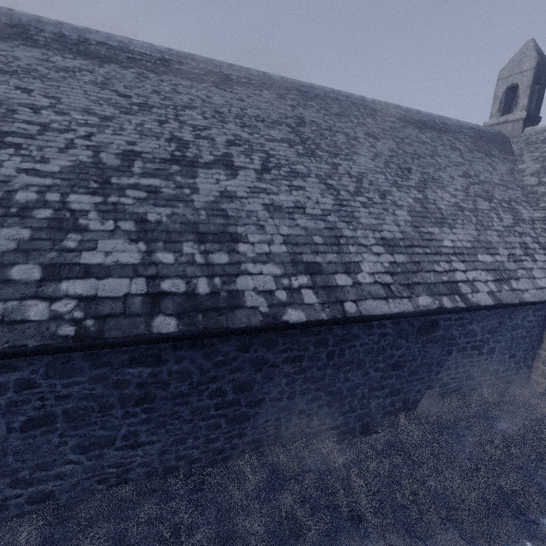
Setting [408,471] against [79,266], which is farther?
[408,471]

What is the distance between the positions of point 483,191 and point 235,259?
9.59 m

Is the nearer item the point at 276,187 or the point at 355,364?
the point at 355,364

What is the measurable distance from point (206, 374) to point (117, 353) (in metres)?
1.35

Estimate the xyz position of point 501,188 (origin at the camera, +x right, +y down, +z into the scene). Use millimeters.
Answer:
(8183, -3005, 11045)

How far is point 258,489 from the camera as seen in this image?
4663 mm

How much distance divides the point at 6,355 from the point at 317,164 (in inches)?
289

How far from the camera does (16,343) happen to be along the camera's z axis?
3525mm

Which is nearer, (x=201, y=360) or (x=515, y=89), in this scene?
(x=201, y=360)

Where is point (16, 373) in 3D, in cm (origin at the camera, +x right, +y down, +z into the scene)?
(-320, 125, 374)

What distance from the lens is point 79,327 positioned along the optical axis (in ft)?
12.7

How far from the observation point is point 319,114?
33.0 ft

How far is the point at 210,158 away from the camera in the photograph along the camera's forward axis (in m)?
6.83

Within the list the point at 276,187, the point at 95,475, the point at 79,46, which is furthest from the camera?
the point at 79,46

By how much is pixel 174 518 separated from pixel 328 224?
5.75 meters

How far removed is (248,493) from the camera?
4.64 m

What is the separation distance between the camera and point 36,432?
3966 mm

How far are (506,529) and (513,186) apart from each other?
37.3 ft

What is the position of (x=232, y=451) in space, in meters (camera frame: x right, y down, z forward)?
(-0.71, 3.12, 5.27)

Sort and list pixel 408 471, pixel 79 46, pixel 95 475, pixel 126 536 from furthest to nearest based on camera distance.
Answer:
1. pixel 79 46
2. pixel 408 471
3. pixel 95 475
4. pixel 126 536

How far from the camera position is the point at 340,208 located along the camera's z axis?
719 cm

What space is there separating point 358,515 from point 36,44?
1222cm

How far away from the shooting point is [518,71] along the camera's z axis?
14750 mm
